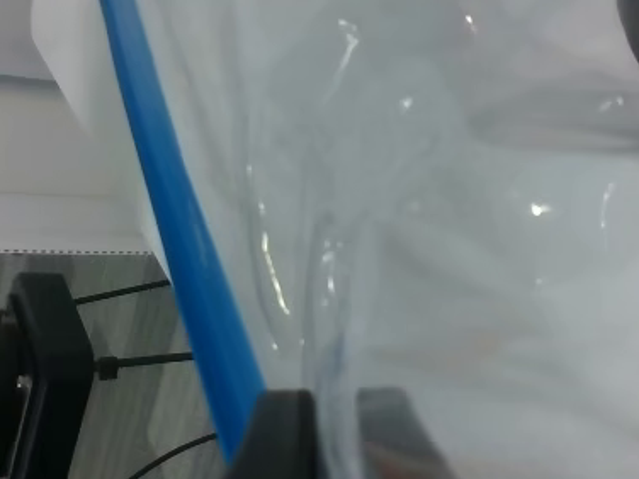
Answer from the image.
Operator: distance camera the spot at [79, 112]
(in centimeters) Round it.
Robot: Approx. 73 cm.
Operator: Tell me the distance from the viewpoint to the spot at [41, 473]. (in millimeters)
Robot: Approx. 573 mm.
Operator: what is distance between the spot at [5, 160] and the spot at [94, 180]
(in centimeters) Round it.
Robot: Approx. 15 cm.
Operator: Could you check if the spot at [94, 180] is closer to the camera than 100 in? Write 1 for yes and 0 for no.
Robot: 1
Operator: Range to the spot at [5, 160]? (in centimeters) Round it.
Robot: Approx. 153 cm.
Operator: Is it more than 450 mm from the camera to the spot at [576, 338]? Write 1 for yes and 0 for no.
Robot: 0
